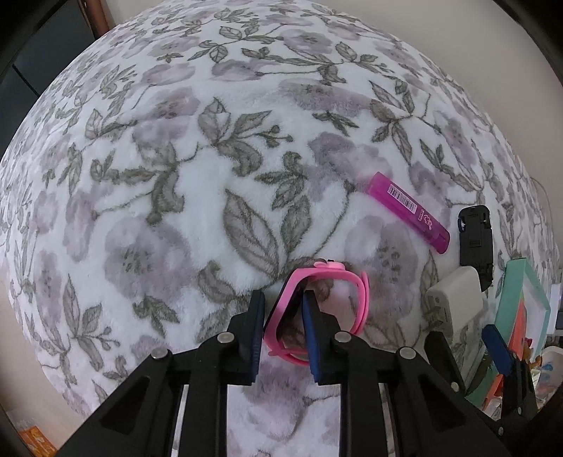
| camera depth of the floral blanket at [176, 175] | 131mm |
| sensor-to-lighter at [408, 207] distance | 130mm |
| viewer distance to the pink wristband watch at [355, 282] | 122mm |
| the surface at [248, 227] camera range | 130mm |
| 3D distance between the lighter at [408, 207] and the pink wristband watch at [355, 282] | 65mm |
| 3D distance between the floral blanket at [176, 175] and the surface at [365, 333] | 164mm |
